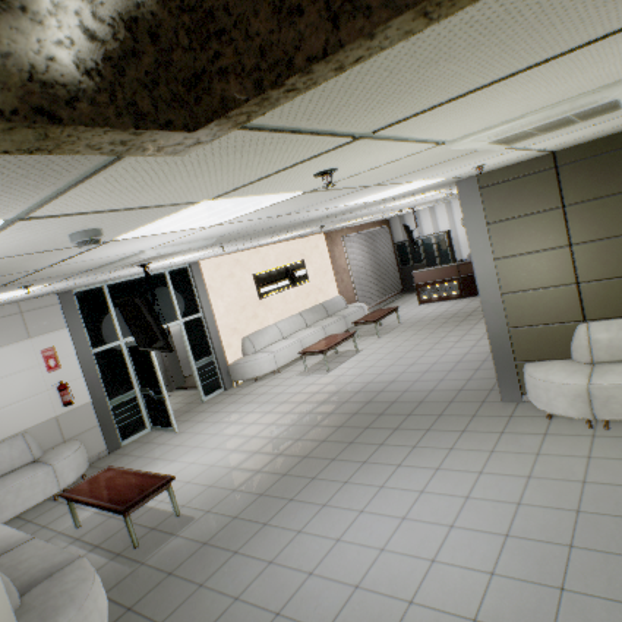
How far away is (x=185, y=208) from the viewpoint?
2578 mm

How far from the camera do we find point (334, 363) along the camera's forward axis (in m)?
11.7

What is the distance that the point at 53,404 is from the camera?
8.38 meters

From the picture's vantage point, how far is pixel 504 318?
22.1ft

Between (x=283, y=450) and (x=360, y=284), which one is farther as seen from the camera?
(x=360, y=284)

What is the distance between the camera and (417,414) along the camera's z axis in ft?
24.1

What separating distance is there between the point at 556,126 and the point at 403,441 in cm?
470

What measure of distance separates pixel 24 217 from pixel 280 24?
4.79 ft

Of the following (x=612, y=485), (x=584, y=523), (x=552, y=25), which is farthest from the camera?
(x=612, y=485)

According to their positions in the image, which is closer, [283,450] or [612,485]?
[612,485]

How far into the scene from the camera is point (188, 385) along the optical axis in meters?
13.3

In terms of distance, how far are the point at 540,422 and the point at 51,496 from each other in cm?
762

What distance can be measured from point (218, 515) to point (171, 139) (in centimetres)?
565

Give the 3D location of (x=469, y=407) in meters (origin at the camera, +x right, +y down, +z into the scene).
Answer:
(2.36, 1.45, 7.16)

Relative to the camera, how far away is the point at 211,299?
11682mm

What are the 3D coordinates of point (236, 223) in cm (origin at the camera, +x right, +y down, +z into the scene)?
(-68, -80, 422)

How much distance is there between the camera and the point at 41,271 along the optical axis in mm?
3907

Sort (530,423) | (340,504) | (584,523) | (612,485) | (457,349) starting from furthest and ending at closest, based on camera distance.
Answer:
(457,349) → (530,423) → (340,504) → (612,485) → (584,523)

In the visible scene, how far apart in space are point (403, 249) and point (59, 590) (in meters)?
17.5

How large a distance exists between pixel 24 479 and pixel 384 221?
1616 cm

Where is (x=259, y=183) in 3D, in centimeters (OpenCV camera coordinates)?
(-27, -66, 242)

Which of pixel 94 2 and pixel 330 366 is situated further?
pixel 330 366

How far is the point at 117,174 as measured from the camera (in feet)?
4.92
